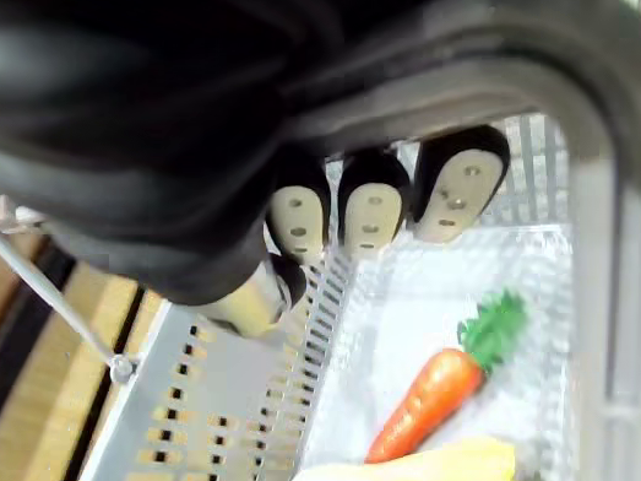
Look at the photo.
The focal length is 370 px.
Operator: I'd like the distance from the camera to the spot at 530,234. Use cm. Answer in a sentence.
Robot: I'd say 33.3 cm.
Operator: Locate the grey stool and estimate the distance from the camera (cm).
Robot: No grey stool in view, so I can't say.
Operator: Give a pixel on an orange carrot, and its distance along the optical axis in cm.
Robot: 427,403, 28.0 cm
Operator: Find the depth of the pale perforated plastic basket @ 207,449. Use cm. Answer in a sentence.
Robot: I'd estimate 24.1 cm.
